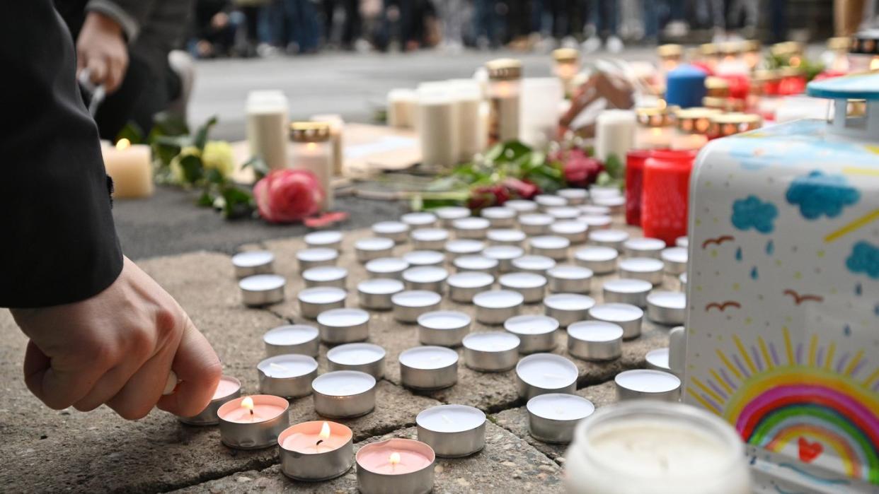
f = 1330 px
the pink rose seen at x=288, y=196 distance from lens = 1.249m
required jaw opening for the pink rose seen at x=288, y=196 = 0.064m
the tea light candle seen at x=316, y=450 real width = 0.039m
